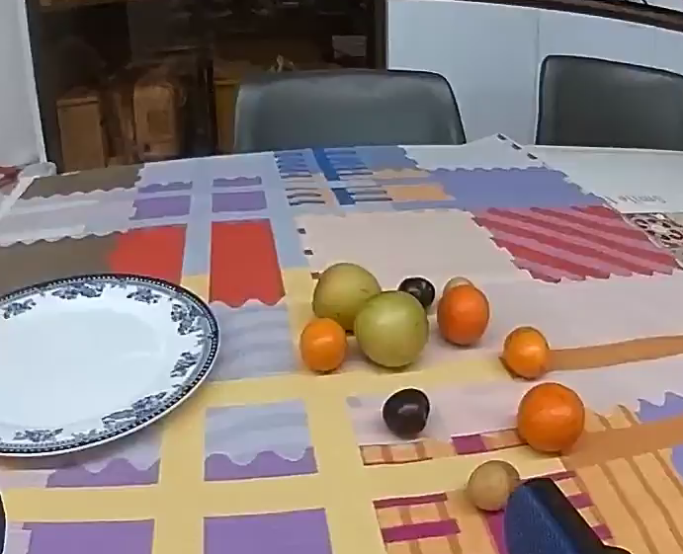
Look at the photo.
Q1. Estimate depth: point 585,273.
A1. 53.3 cm

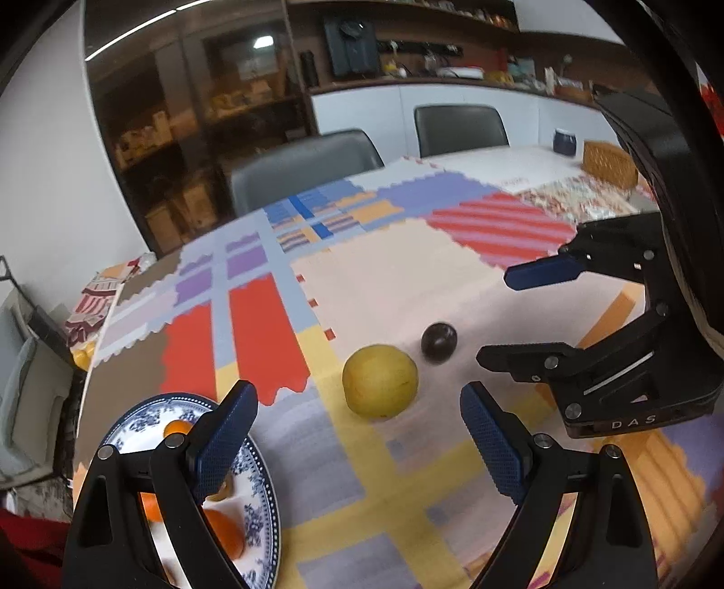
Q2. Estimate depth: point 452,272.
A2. 27.8 cm

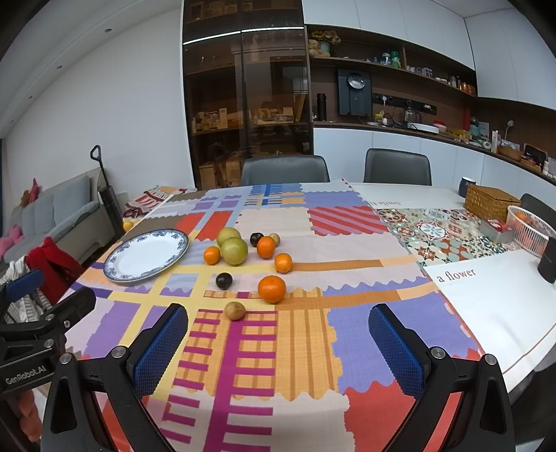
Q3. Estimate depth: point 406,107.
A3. 144.6 cm

